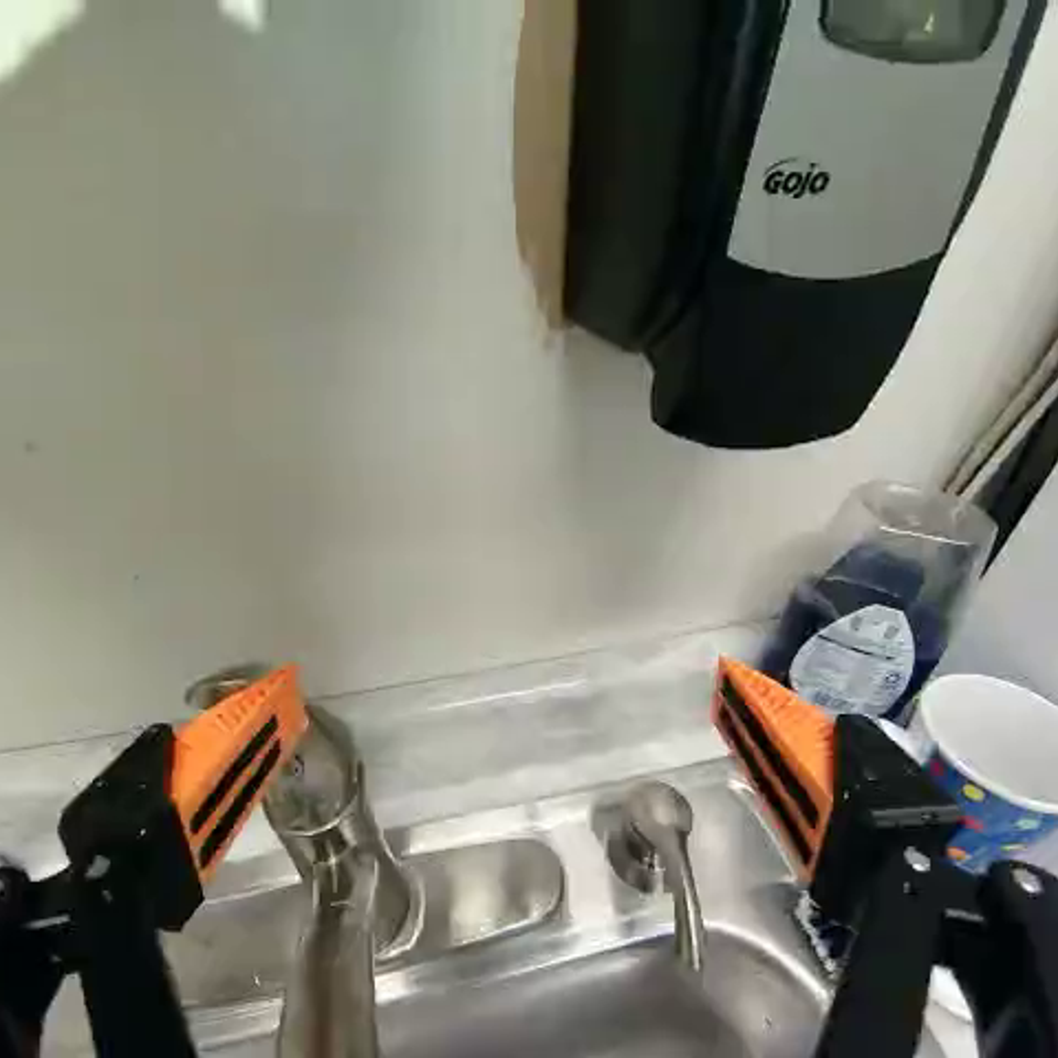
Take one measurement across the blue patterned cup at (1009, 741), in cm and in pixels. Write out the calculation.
Physical size ~ 8.8 cm
Endpoints: (991, 678), (1039, 840)
Apparent size = sqrt((1039 - 991)**2 + (840 - 678)**2) = 169 px
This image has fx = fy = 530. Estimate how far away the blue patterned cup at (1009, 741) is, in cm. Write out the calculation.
Depth = focal length * physical size / apparent size = 530 * 8.8 / 169 = 27.6 cm
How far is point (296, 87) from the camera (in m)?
0.179
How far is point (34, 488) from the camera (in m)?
0.242
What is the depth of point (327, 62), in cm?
17.7
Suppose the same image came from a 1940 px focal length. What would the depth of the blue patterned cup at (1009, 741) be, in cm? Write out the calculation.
Depth = focal length * physical size / apparent size = 1940 * 8.8 / 169 = 101.0 cm
